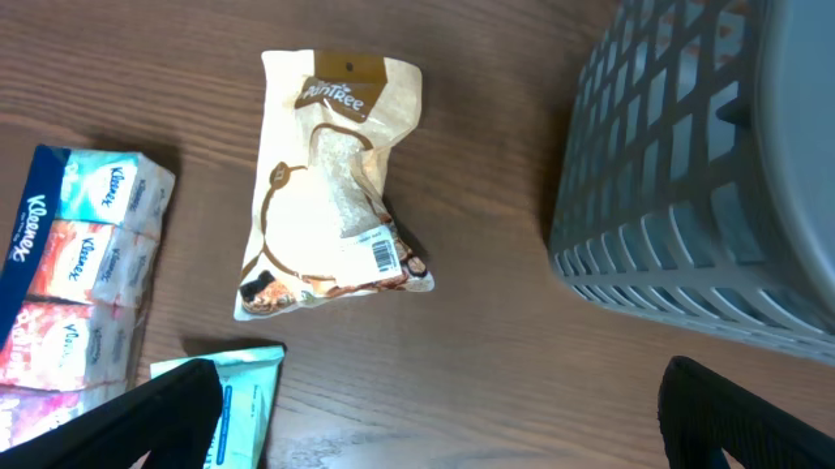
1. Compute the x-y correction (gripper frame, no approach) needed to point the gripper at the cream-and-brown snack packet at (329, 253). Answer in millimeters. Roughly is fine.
The in-plane displacement from the gripper axis to the cream-and-brown snack packet at (329, 253) amounts to 69 mm to the left and 82 mm down.
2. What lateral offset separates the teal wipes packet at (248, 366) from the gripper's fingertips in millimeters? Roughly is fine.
The lateral shift required before the jaws line up with the teal wipes packet at (248, 366) is 126 mm to the left.
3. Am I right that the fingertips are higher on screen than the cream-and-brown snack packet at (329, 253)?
No.
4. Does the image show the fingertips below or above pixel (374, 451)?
In the image, the fingertips are above pixel (374, 451).
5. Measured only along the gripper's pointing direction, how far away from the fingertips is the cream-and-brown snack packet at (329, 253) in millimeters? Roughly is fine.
The along-axis distance from the fingertips to the cream-and-brown snack packet at (329, 253) works out to 213 mm.
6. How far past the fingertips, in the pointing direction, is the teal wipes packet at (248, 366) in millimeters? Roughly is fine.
Counting only the direction the gripper points, the teal wipes packet at (248, 366) is ahead of the jaw tips by 165 mm.
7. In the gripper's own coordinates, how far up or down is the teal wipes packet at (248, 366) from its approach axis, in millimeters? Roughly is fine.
In the gripper frame, the vertical correction needed to align with the teal wipes packet at (248, 366) is 152 mm down.
